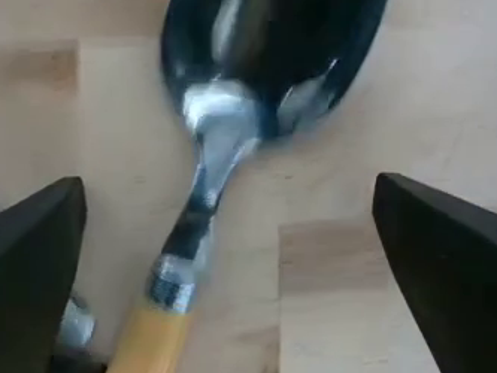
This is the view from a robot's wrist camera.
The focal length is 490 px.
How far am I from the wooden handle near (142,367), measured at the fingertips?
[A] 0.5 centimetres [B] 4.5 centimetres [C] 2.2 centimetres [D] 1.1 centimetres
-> B
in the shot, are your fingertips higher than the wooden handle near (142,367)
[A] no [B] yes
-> B
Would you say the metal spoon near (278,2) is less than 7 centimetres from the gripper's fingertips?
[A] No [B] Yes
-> B
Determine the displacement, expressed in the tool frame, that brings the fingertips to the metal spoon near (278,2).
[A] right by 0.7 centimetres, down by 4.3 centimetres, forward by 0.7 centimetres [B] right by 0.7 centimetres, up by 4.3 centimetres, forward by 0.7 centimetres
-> B
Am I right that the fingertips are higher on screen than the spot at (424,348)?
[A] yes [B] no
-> A
